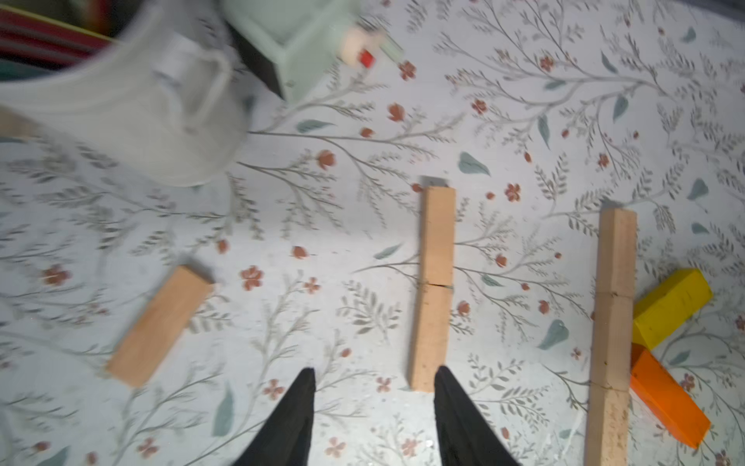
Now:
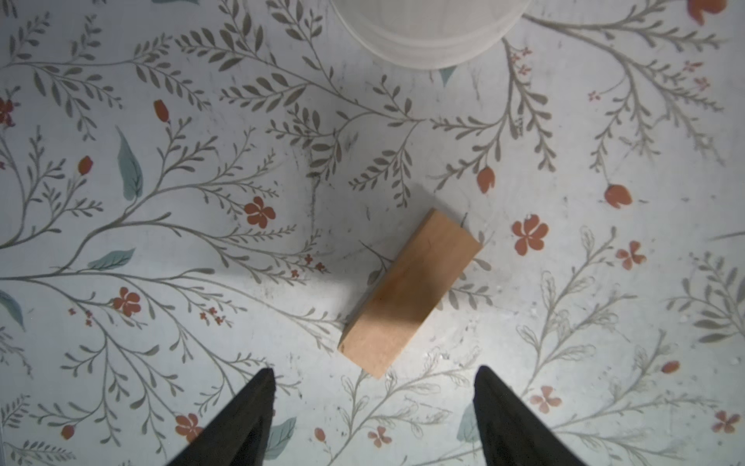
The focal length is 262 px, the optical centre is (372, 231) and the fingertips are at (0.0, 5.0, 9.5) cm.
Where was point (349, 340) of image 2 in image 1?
[112, 361]
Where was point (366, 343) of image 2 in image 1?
[126, 362]
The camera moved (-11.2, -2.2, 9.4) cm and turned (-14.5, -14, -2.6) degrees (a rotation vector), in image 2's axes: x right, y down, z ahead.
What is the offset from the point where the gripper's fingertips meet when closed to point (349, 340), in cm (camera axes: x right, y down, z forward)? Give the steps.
Same point in image 1: (112, 361)
Lens distortion: small
Without the rotation = (112, 361) rotated by (14.5, 14, 2.6) degrees = (226, 264)
Parallax in x = 226 - 349 = -123 px
Pixels from centre = 226 - 372 = -146 px
Depth = (focal length * move right - pixels from centre * move ahead) / parallax = (262 * (-11.2) - (-146) * 9.4) / (-123) = (-2934.4 - (-1372.4)) / (-123) = -1562 / (-123) = 12.7 cm
Right of the camera: about -1.1 cm
Down from the camera: about 5.0 cm
From the fingertips = (right, down, depth) - fingertips = (-1.1, 5.0, 12.7) - (0.0, 5.0, 9.5) = (-1.1, 0.0, 3.2) cm
Between the fingers? no
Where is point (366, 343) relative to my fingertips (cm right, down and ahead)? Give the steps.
Same point in image 1: (126, 362)
Lens distortion: small
Without the rotation = (126, 362) rotated by (14.5, 14, 2.6) degrees = (235, 266)
Parallax in x = 235 - 366 = -131 px
Pixels from centre = 235 - 372 = -137 px
Depth = (focal length * move right - pixels from centre * move ahead) / parallax = (262 * (-11.2) - (-137) * 9.4) / (-131) = (-2934.4 - (-1287.8)) / (-131) = -1646.6 / (-131) = 12.6 cm
Right of the camera: about -0.3 cm
Down from the camera: about 5.0 cm
From the fingertips = (right, down, depth) - fingertips = (-0.3, 5.0, 12.6) - (0.0, 5.0, 9.5) = (-0.3, 0.0, 3.1) cm
Between the fingers? no
